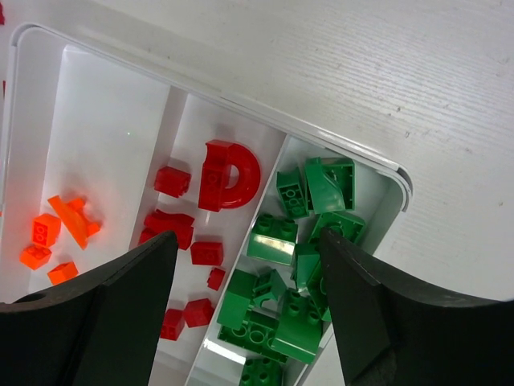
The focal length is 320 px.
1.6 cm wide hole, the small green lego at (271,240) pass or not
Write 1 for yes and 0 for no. 0
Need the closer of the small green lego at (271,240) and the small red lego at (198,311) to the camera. small green lego
